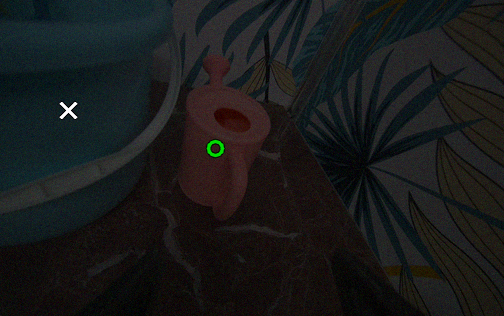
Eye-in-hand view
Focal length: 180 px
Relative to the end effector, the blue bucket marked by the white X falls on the left.
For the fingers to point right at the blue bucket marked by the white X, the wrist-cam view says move up.
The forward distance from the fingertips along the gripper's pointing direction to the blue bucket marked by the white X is 1.2 inches.
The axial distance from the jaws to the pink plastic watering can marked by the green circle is 3.7 inches.
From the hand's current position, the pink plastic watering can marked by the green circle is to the left.
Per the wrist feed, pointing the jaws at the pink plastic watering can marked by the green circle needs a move up.
